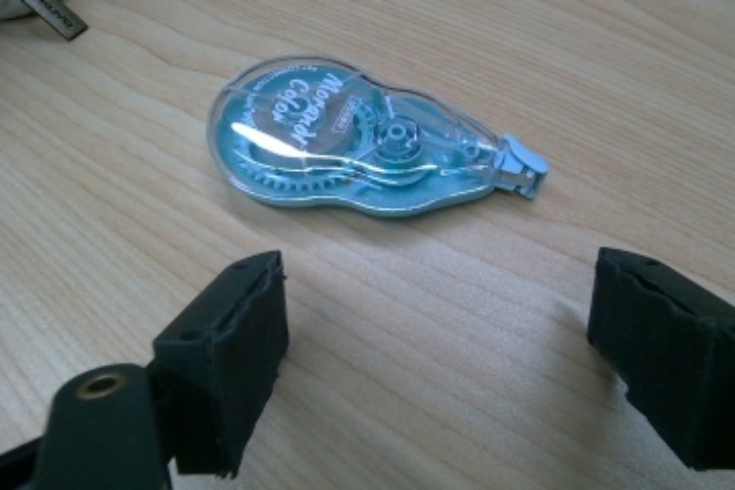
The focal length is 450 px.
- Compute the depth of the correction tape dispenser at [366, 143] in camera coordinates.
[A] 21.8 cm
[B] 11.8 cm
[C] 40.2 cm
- [B]
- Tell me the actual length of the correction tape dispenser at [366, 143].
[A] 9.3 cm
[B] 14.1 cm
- [A]
